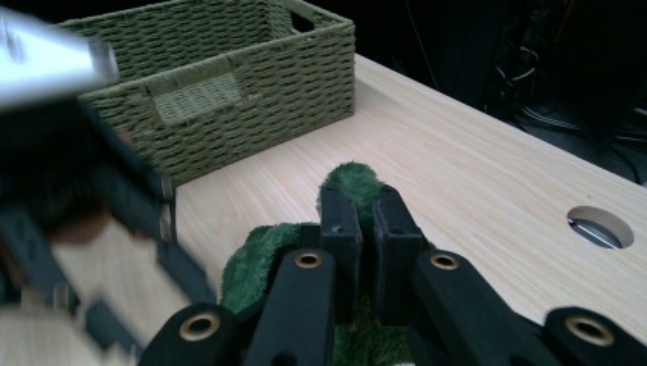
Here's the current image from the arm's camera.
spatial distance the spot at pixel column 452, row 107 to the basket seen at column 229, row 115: 12 inches
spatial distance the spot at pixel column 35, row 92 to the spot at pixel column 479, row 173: 14 inches
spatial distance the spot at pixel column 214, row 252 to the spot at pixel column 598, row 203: 14 inches
